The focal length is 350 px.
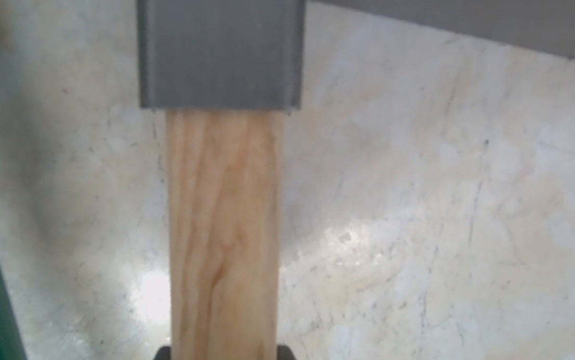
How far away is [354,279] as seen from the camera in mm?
124

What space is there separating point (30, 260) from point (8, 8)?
0.071 m

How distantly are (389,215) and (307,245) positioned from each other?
0.027 meters

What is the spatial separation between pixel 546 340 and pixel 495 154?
0.241 ft

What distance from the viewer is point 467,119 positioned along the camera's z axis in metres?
0.109

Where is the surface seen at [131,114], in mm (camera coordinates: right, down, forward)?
(-44, -17, 90)

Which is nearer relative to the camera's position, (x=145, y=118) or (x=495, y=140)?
(x=145, y=118)

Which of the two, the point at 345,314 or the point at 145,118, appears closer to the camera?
the point at 145,118

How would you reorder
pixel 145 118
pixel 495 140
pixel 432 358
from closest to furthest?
1. pixel 145 118
2. pixel 495 140
3. pixel 432 358

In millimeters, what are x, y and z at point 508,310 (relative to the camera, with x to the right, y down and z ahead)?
(73, 40, 138)

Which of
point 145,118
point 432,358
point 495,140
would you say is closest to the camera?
point 145,118

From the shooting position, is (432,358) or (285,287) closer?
(285,287)

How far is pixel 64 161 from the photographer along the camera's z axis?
9.2 centimetres

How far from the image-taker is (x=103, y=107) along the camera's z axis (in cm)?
8.8

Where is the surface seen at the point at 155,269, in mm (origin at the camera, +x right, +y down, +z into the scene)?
(-43, 27, 110)

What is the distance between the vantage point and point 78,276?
0.347 feet

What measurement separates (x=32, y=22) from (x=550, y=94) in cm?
14.1

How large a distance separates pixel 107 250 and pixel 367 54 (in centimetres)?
9.4

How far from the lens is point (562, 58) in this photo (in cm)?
10.6

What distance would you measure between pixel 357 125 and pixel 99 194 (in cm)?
7.8

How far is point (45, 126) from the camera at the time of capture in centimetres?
8.7

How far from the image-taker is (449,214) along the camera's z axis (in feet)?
0.394

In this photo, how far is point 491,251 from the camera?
0.128 meters
